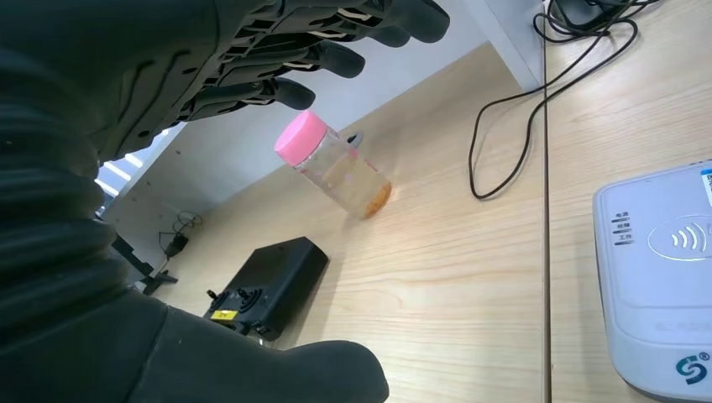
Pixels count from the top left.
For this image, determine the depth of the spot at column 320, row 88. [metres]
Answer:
About 0.679 m.
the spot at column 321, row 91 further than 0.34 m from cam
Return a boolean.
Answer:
True
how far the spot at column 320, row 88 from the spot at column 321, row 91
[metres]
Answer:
About 0.006 m.
